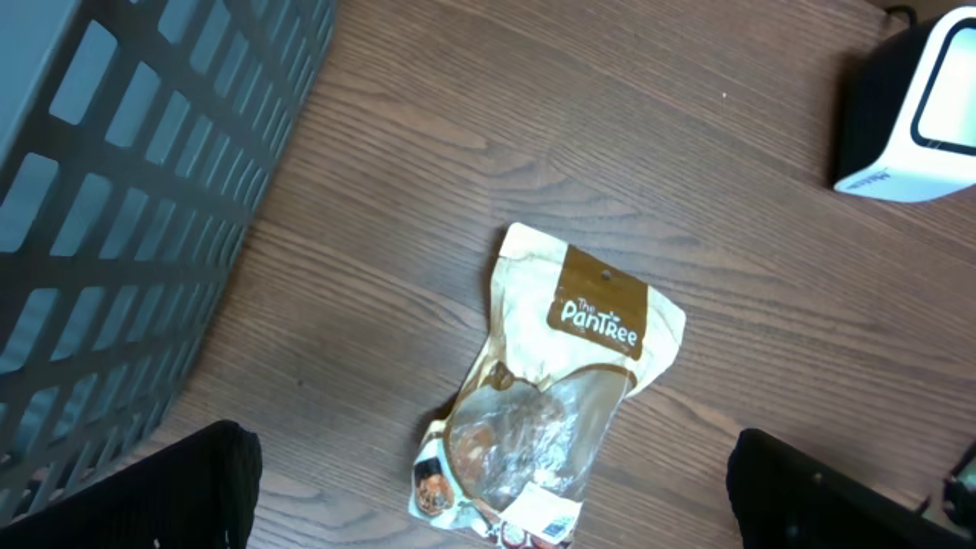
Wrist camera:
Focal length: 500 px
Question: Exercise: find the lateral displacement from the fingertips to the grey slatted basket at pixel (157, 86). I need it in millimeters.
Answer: Left: 110 mm.

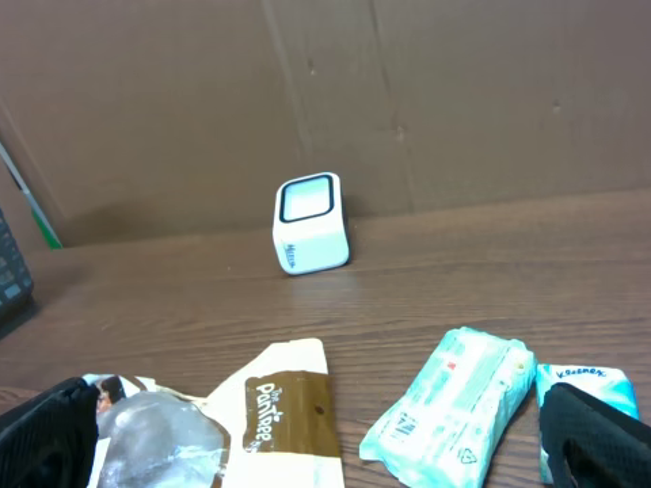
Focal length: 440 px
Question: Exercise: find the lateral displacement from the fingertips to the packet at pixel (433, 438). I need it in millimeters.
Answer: Right: 63 mm.

